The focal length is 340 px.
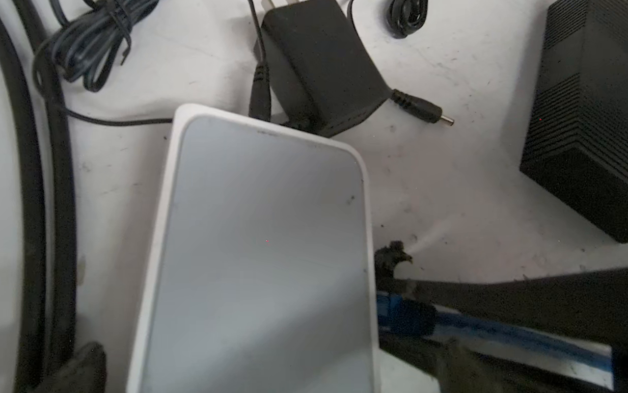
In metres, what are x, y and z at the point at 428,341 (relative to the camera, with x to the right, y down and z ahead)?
(0.035, 0.042, 0.120)

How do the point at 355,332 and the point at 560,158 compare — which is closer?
the point at 355,332

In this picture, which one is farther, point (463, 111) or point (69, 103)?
point (463, 111)

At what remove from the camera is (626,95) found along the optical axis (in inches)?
7.99

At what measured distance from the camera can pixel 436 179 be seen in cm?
16.8

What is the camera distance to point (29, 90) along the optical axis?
0.105 m

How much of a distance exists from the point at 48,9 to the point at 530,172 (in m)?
0.232

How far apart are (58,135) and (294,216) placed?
0.271 ft

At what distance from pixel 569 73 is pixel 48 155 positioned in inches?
9.79

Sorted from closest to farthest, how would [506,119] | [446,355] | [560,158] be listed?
[446,355]
[560,158]
[506,119]

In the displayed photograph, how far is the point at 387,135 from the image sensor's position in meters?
0.164

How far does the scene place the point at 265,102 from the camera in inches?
5.05

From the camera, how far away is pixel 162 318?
84 mm

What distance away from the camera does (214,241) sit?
95mm

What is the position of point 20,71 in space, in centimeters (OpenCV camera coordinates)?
(-10.2, -4.1, 10.4)

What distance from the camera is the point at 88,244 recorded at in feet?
0.341

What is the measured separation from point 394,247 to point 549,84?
0.142 meters

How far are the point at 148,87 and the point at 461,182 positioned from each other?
14.6 centimetres

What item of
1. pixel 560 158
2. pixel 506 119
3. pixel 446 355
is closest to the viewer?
pixel 446 355

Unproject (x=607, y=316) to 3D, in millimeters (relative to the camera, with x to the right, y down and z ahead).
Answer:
(66, 25, 92)

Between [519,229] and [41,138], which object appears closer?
[41,138]

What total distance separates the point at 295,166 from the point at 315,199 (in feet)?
0.039

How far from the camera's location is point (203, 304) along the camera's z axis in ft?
0.295
